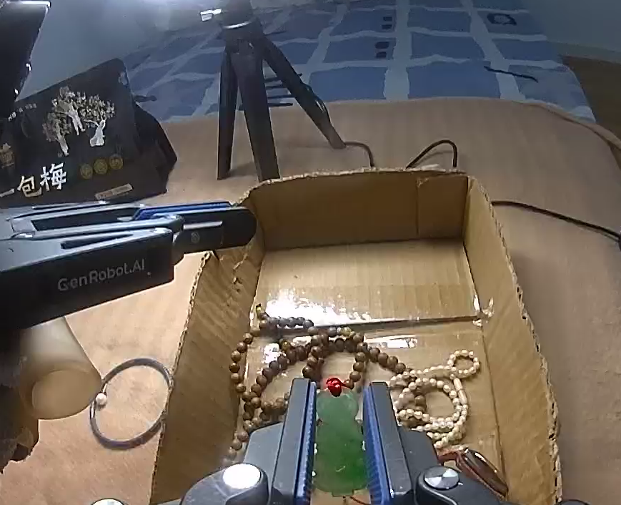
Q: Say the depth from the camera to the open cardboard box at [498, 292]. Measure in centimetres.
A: Its depth is about 23.8 centimetres.
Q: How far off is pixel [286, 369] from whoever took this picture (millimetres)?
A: Depth: 274 millimetres.
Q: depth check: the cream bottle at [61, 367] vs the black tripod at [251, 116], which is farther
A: The black tripod.
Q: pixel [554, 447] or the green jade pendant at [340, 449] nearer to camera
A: Pretty sure it's the green jade pendant at [340, 449].
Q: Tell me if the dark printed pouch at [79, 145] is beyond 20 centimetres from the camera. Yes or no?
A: Yes.
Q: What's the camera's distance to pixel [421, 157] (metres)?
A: About 0.409 metres from the camera.
